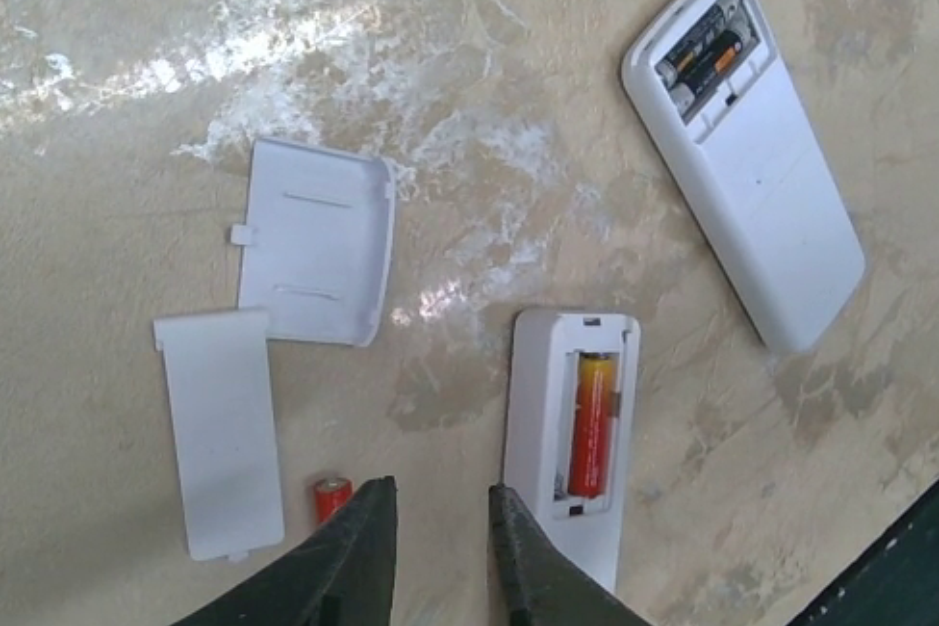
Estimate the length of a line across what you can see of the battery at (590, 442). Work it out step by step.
Real size ≈ 4.3 cm
Edges: (586, 497), (598, 355)
Apparent size = √((598 − 586)² + (497 − 355)²) = 143 px
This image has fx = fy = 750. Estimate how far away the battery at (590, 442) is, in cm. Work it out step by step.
Depth = focal length × real size ÷ apparent size = 750 × 4.3 ÷ 143 = 22.6 cm
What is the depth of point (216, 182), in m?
0.18
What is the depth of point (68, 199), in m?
0.16
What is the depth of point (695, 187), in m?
0.24
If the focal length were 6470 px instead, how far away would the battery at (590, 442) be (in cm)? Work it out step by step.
Depth = focal length × real size ÷ apparent size = 6470 × 4.3 ÷ 143 = 194.6 cm
